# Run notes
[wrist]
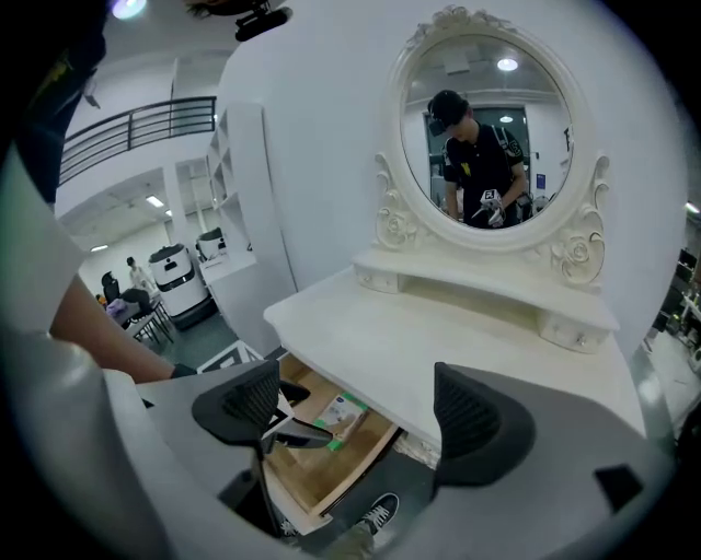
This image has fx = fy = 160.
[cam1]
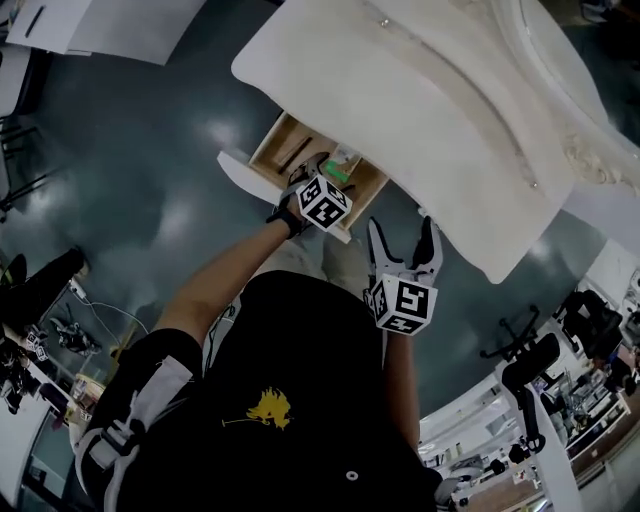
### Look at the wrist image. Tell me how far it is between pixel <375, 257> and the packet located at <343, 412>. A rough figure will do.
About 17 inches.

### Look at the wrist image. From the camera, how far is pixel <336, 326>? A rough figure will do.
About 16 inches.

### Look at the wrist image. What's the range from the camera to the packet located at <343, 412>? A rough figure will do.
About 12 inches.

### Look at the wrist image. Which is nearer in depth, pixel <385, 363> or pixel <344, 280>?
Pixel <385, 363>.

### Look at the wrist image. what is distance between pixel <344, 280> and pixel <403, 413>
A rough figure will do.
About 18 inches.

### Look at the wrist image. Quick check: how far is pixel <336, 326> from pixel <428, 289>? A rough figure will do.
About 12 inches.

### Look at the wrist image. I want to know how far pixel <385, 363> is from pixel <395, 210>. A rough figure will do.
About 17 inches.

